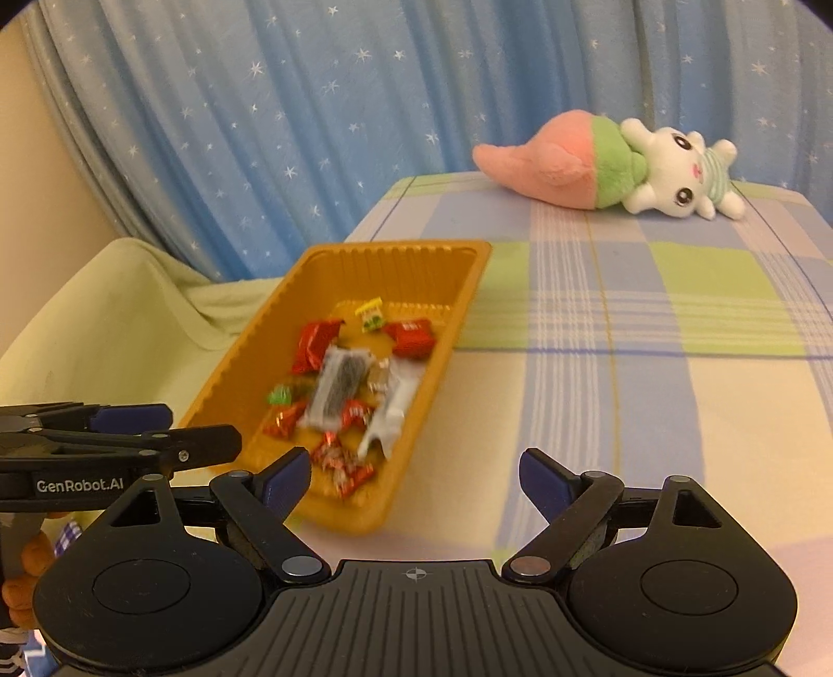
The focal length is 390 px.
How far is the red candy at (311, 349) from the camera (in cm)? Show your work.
Physical span ~ 5.9 cm
Edge pixels: (299, 373), (326, 320)
Apparent span = sqrt((326 - 299)**2 + (373 - 320)**2) = 59 px
Distance = focal length * physical span / apparent span = 390 * 5.9 / 59 = 39.0 cm
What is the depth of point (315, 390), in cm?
33.6
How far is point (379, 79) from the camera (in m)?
0.58
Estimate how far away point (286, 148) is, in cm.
72.8
